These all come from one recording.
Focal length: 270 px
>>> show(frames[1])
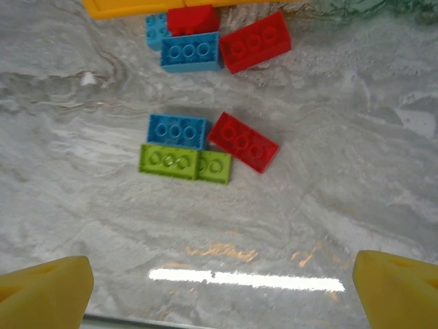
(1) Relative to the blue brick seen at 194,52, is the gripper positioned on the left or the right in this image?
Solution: right
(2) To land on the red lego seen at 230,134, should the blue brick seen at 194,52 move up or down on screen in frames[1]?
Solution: down
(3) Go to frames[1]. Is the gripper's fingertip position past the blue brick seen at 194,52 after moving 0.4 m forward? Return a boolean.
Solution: true
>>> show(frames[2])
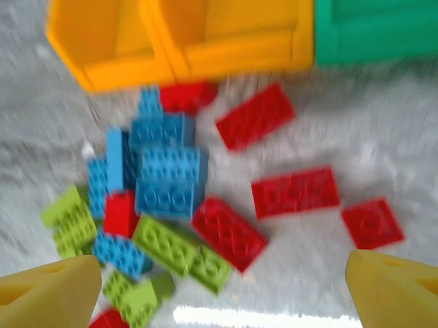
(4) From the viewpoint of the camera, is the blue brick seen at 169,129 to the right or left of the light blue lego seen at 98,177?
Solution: right
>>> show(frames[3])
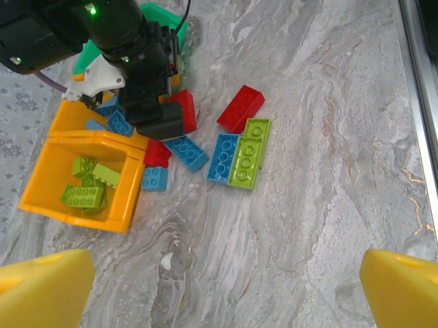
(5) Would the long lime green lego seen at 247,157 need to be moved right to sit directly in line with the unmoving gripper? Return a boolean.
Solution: false
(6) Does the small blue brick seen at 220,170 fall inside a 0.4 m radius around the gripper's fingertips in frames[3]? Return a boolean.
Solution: true
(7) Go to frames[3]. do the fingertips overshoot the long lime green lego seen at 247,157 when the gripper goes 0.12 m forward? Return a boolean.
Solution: false
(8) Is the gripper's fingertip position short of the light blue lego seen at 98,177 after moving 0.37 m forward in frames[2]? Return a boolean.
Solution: false
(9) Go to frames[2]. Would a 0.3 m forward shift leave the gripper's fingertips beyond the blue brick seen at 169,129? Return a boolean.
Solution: true
